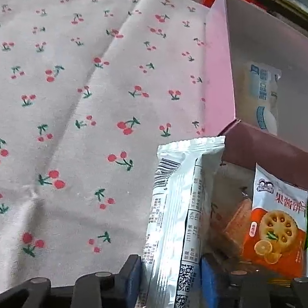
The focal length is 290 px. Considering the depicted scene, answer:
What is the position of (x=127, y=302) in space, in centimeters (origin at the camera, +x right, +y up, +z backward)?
(-1.0, -5.1, -9.2)

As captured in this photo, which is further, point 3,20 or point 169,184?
point 3,20

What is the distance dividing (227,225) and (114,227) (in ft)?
0.229

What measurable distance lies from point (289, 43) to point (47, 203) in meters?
0.328

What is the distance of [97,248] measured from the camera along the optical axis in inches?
6.34

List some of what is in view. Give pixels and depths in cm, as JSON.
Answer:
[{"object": "long silver-white wrapper", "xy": [180, 233], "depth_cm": 12.9}, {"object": "orange biscuit packet", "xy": [276, 236], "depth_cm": 16.6}]

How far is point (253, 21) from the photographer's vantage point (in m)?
0.305

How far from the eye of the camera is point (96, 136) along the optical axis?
7.79 inches

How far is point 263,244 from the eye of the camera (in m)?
0.161

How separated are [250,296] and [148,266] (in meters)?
0.063

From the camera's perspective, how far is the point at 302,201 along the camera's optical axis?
190mm

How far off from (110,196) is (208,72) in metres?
0.149

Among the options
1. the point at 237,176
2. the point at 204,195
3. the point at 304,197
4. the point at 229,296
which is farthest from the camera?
the point at 237,176

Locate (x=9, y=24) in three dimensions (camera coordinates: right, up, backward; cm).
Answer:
(-13.3, 12.4, -22.9)

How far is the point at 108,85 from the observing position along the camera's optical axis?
0.734 feet

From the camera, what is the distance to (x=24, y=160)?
17.3cm

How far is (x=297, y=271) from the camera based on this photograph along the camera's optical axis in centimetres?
16.0

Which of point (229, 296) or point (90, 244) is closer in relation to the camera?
point (229, 296)
